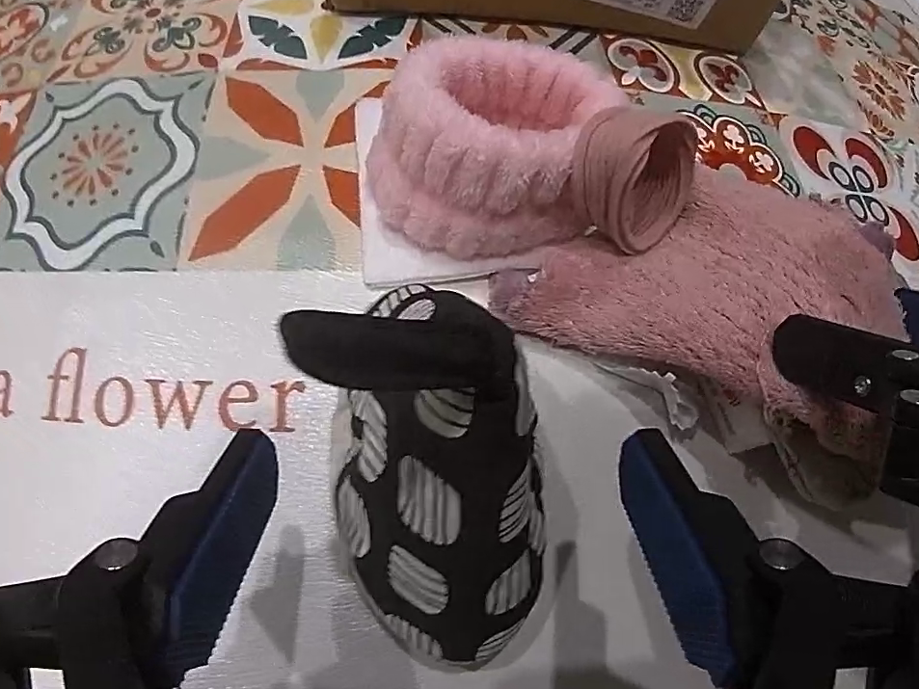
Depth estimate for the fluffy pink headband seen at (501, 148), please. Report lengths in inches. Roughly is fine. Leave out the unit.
6
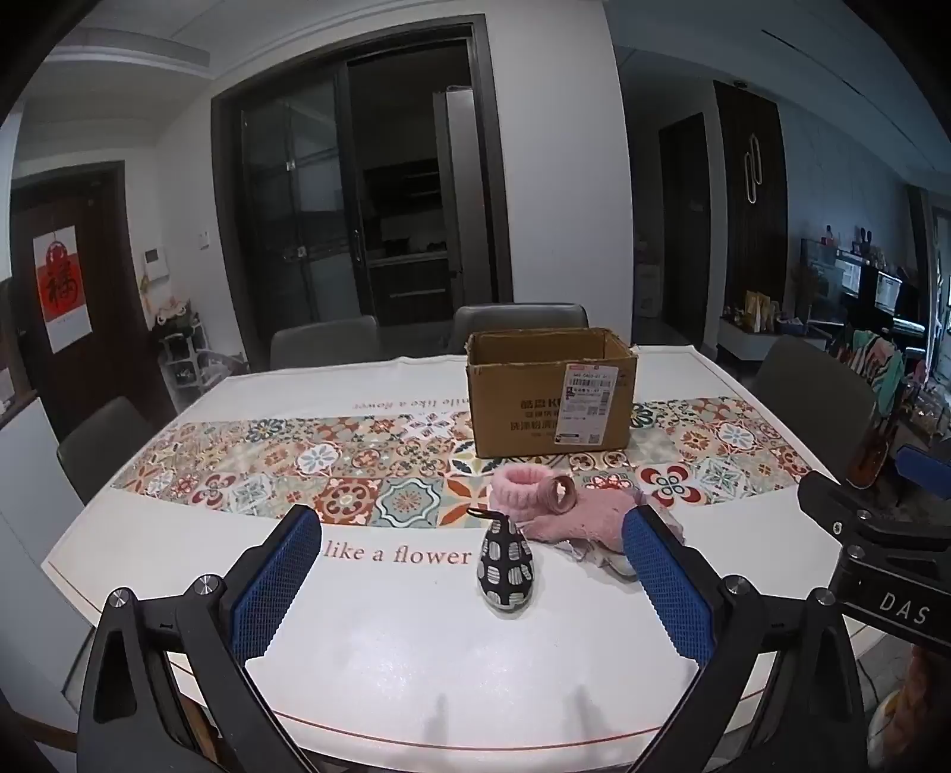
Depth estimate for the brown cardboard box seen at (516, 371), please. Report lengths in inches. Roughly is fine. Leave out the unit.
19
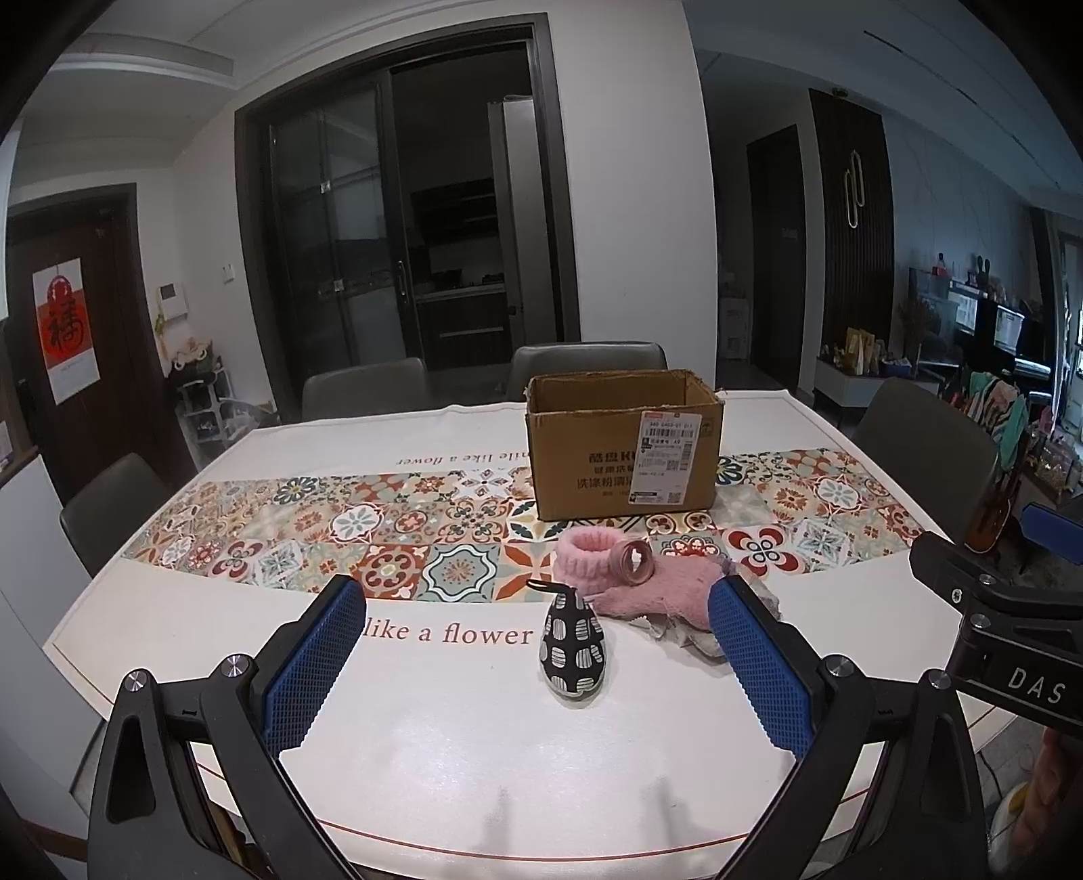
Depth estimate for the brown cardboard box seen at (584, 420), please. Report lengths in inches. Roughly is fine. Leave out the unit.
18
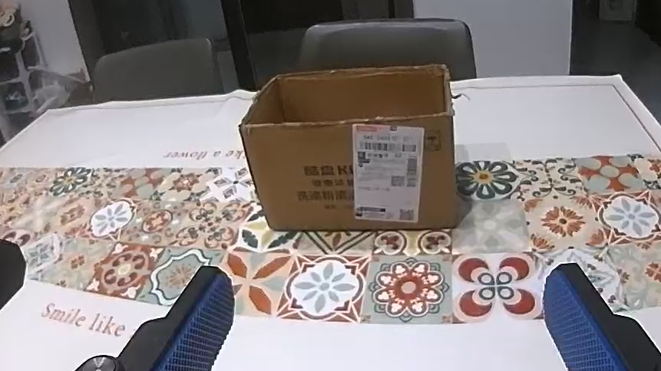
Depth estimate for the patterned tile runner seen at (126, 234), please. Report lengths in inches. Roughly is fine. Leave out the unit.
23
